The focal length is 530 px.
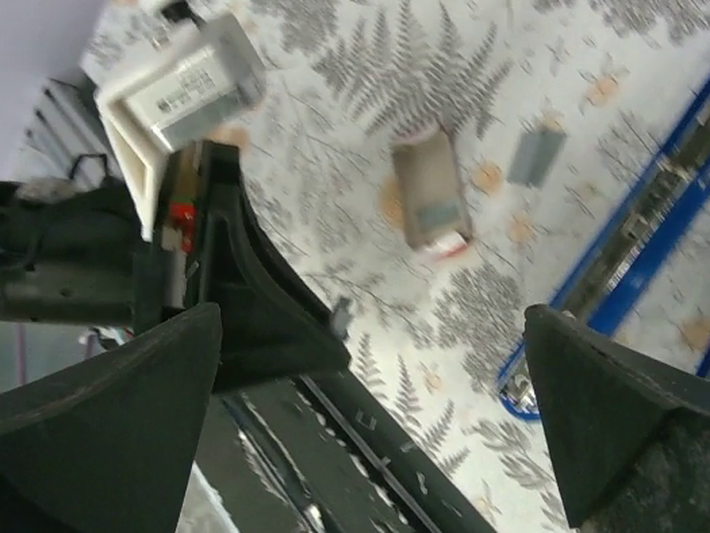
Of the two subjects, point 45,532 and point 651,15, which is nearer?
point 45,532

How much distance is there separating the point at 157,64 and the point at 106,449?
0.379ft

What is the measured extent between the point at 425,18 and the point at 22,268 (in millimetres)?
278

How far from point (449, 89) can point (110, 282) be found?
0.754 ft

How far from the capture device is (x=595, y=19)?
0.280 m

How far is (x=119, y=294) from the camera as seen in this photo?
20.9cm

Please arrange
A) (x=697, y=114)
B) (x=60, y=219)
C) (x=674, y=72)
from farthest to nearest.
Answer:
1. (x=674, y=72)
2. (x=697, y=114)
3. (x=60, y=219)

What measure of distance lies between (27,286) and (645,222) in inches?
10.17

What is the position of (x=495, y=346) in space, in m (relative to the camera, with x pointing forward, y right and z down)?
(0.302, 0.081, 0.046)

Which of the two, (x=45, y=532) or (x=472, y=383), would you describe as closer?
(x=45, y=532)

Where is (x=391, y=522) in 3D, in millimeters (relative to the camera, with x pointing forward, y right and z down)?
(332, 23, 160)

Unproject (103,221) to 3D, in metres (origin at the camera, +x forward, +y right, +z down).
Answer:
(0.207, -0.097, -0.018)

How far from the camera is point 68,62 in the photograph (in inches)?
25.77

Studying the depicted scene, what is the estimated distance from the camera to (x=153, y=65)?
0.521 ft

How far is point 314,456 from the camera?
14.61 inches

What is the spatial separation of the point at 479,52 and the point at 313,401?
25.7cm

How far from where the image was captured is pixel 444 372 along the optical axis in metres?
0.319

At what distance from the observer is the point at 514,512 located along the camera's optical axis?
28.9 centimetres

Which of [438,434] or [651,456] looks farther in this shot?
[438,434]

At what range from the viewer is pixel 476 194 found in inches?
12.39

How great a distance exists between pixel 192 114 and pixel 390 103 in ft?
0.697

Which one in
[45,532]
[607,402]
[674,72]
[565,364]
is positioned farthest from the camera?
[674,72]

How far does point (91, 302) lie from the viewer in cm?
20.8
